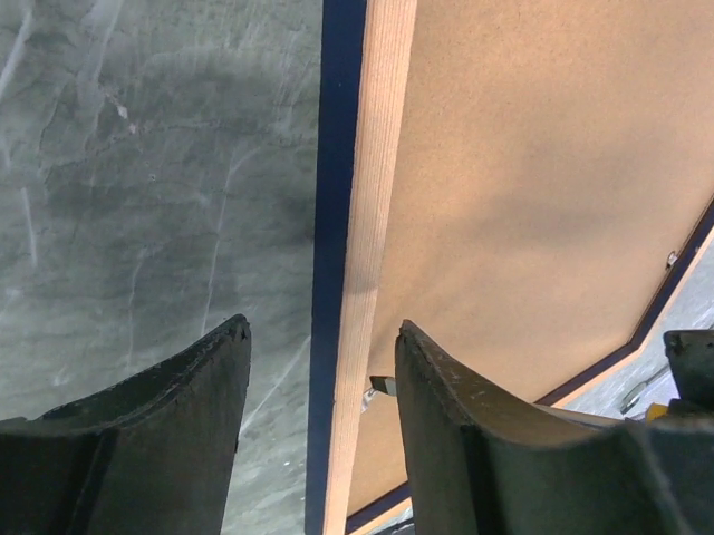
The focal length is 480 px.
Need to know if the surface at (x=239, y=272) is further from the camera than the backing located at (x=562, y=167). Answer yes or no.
no
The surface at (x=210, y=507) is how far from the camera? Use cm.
~10.6cm
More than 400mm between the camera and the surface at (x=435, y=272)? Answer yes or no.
no
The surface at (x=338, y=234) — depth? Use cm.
~15.3cm
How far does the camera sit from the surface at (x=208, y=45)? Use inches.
~4.3in
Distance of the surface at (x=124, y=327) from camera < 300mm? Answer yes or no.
yes
